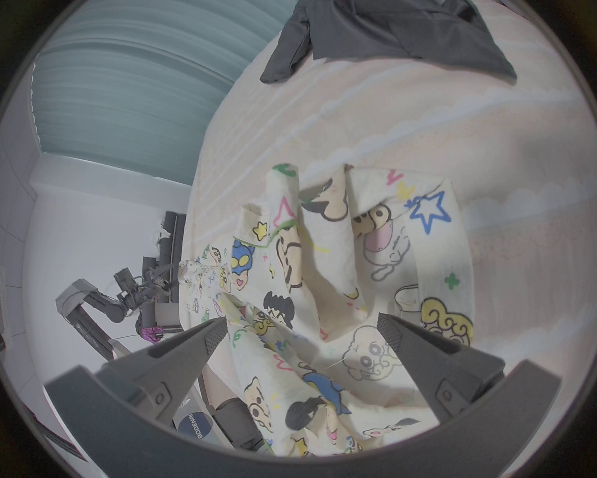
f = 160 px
> From the camera's point of view, which is nearer: the point at (432, 166) or the point at (331, 125)?
The point at (432, 166).
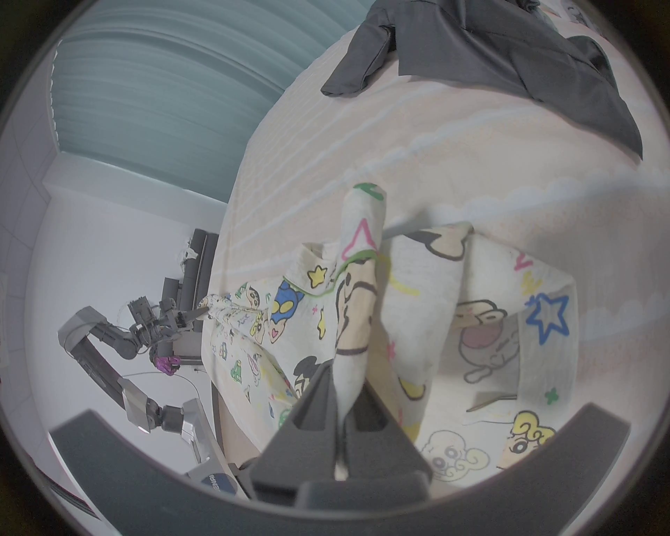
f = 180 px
> From the camera's point of view, which is nearer: the point at (221, 162) or the point at (331, 111)?
The point at (331, 111).
